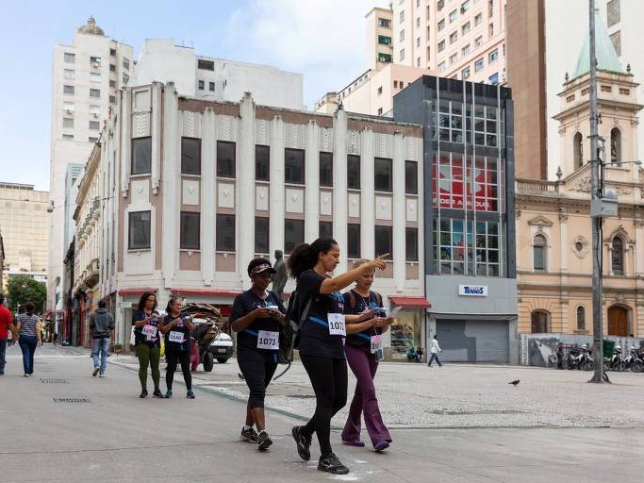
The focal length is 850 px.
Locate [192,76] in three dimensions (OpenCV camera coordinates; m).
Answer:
(-7.98, -10.16, 52.58)

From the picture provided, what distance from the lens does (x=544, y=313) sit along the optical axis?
46.4 meters

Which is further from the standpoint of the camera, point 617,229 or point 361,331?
point 617,229

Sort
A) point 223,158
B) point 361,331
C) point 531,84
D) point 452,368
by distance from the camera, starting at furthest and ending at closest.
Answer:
1. point 531,84
2. point 223,158
3. point 452,368
4. point 361,331

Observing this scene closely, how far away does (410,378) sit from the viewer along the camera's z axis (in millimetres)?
22043

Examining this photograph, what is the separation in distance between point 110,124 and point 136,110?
6434mm

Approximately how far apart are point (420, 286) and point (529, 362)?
6672mm

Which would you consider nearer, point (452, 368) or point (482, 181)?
point (452, 368)

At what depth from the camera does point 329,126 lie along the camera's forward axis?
43218mm

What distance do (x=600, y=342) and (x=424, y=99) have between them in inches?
906

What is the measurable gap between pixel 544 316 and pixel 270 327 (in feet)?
133

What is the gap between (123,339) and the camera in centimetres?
4017

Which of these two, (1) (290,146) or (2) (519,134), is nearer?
(1) (290,146)

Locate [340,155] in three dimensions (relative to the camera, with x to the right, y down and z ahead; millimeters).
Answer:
(951, -4353, 42936)

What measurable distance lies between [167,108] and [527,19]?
133 ft

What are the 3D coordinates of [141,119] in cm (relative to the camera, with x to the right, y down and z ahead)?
(-863, -585, 4076)

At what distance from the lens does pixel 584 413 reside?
12.8 meters

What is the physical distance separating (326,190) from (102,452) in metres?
35.5

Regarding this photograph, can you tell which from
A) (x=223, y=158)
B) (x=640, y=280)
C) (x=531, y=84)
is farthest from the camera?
(x=531, y=84)

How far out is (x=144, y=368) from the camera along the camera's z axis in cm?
1320

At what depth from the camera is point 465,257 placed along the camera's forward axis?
147ft

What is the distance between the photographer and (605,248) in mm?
48130

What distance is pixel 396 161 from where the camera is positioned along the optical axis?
4396cm
